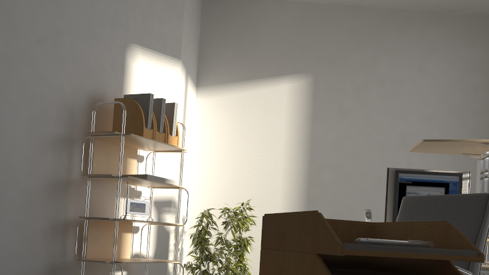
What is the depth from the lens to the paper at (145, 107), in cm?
370.6
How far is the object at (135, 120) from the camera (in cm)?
368.6
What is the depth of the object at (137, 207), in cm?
370.8
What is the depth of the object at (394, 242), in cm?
82.8
